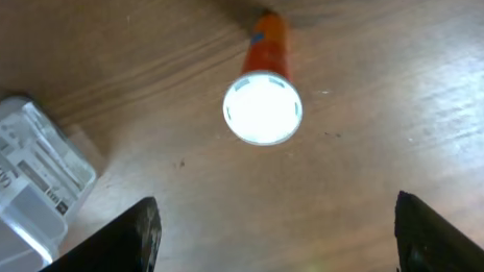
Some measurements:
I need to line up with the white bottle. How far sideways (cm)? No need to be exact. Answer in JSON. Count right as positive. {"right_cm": -19}
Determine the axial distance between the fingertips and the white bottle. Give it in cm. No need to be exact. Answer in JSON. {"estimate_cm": 13}
